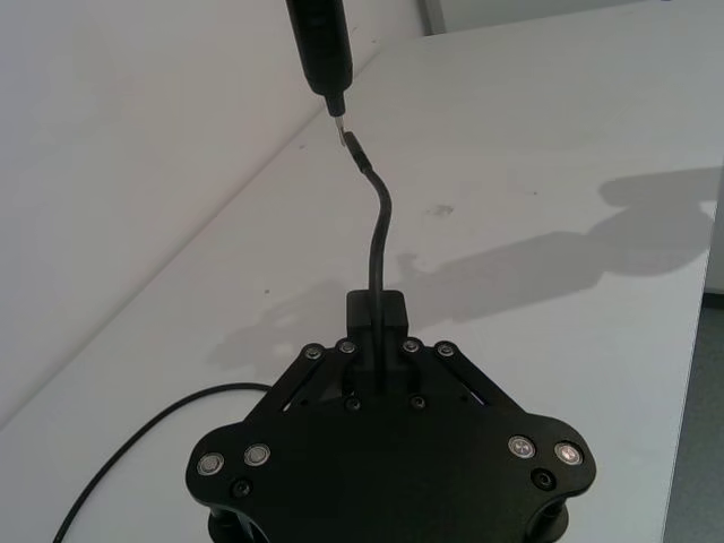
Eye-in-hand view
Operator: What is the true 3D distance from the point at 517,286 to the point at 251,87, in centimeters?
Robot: Approximately 43.3 cm.
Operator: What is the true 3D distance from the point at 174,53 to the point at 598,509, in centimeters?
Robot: Approximately 54.5 cm.
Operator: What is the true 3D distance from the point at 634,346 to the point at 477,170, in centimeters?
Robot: Approximately 23.5 cm.
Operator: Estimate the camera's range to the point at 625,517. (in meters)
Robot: Somewhere near 0.212 m.
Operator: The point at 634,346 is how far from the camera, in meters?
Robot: 0.268 m, roughly.
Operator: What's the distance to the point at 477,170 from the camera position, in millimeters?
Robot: It's about 444 mm away.
